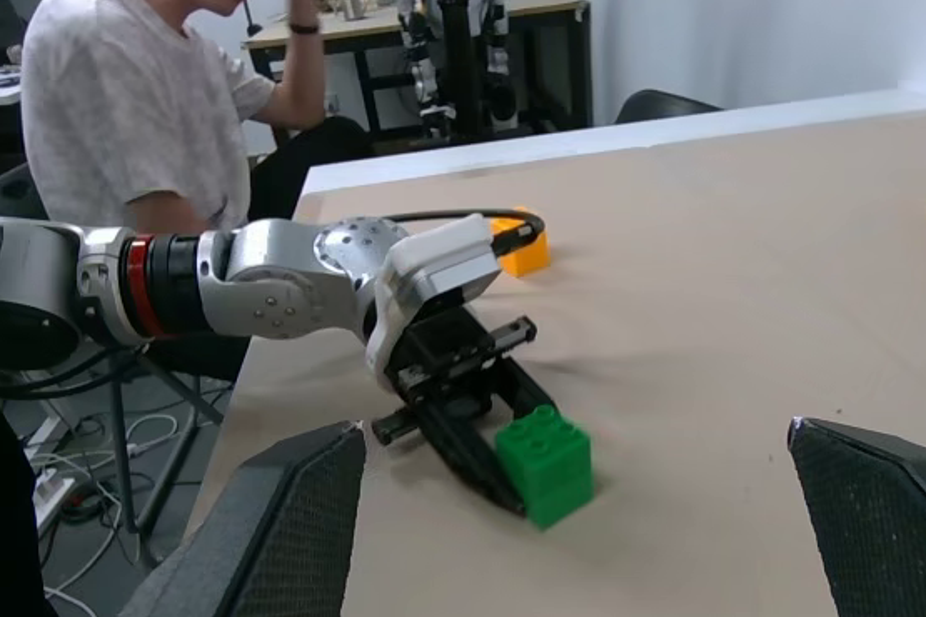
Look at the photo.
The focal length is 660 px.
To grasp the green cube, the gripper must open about 0.038 m.
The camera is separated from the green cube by 0.289 m.
